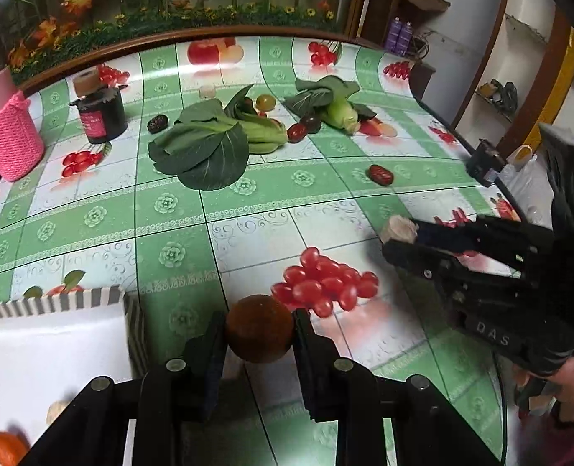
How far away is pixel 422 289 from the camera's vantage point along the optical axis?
0.193 m

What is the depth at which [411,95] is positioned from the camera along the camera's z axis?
1.566ft

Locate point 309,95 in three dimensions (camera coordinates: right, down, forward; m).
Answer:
(0.033, -0.178, 0.298)

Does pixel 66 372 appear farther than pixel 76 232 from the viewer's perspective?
No

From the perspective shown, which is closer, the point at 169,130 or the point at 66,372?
the point at 66,372

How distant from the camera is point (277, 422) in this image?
4.74 inches

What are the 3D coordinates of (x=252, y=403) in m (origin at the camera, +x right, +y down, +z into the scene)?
(-0.018, 0.099, 0.125)

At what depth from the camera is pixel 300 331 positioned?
98 mm

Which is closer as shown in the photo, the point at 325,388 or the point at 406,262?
the point at 325,388

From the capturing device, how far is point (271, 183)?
229 mm

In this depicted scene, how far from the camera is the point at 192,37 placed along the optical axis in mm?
745

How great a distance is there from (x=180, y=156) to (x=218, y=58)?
24.7 centimetres

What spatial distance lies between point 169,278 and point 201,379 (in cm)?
10.8

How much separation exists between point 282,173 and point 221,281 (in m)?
0.123

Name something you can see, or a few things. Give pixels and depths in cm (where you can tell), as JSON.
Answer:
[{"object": "round brown fruit", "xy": [259, 328], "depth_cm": 9.6}, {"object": "orange fruit", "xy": [8, 448]}, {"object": "white striped tray", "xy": [37, 339]}]

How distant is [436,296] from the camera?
191 mm

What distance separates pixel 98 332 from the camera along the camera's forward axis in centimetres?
12.4

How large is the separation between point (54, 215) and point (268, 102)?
281mm
